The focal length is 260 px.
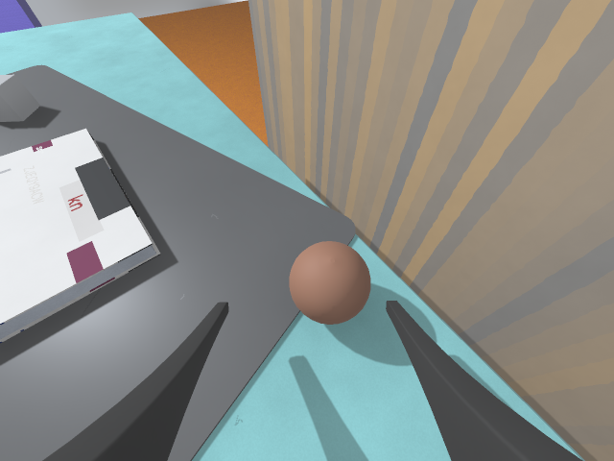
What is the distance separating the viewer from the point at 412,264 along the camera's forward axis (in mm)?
573

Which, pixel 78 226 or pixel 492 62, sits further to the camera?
pixel 492 62

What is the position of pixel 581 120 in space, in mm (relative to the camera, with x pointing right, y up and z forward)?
(265, 106, 252)

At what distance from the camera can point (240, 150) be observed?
0.811ft

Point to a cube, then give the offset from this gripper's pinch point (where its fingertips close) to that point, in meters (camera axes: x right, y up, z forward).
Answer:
(15, 100), offset (-0.296, 0.168, 0.143)

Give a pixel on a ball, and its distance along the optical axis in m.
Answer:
[330,282], 0.118 m

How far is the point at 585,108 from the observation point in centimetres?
24.7

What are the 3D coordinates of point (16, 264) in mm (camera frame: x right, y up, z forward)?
(-172, -20, 155)

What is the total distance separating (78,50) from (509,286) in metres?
0.750

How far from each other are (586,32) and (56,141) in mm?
471

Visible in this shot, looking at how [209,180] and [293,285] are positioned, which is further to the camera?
[209,180]

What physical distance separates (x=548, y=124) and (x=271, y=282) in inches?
13.01

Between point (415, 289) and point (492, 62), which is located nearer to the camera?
point (492, 62)

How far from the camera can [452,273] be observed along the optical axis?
0.485 meters

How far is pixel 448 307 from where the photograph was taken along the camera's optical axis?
0.538 meters

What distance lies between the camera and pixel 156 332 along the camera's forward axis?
144mm

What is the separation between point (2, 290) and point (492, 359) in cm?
67.0

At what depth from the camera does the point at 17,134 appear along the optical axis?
258 millimetres

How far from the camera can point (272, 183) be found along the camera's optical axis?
0.216 meters
